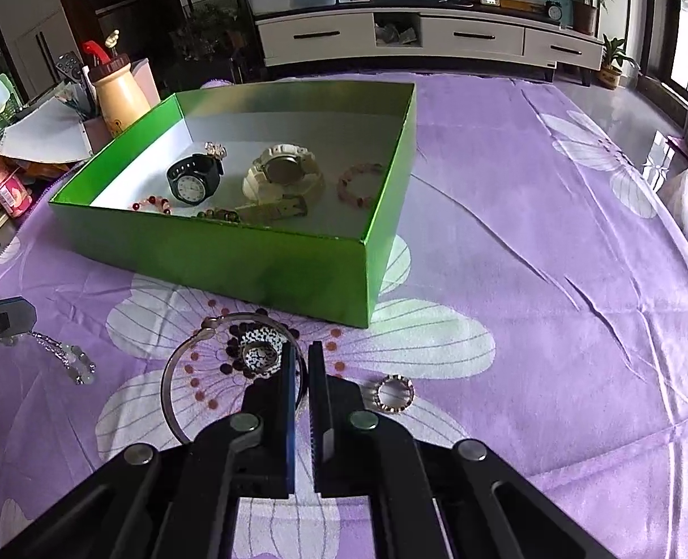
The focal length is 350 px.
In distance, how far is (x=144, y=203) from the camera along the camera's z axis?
0.31 metres

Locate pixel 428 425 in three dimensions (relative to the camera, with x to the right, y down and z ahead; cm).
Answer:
(4.6, 7.7, 16.9)

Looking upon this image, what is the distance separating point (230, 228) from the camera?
0.17 m

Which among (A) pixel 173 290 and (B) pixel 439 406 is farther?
(A) pixel 173 290

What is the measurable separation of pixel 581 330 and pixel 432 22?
1.82 meters

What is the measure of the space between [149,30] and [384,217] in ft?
12.39

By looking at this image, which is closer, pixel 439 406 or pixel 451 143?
pixel 439 406

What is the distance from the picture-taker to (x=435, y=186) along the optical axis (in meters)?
0.29

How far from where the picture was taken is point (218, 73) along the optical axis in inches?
57.38

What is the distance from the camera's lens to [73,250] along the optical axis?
0.28m

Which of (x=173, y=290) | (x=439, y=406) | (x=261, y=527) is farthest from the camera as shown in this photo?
(x=173, y=290)

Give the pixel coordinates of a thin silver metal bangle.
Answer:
[195,366]

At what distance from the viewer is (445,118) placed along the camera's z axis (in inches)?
14.72

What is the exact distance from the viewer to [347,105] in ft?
0.99

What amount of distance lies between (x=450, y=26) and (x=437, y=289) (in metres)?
1.82

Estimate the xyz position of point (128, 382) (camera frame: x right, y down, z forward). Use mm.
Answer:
(-139, 70, 191)

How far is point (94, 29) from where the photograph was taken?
1.57m

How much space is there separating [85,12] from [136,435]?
291.3 cm

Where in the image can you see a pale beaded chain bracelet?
[73, 357]
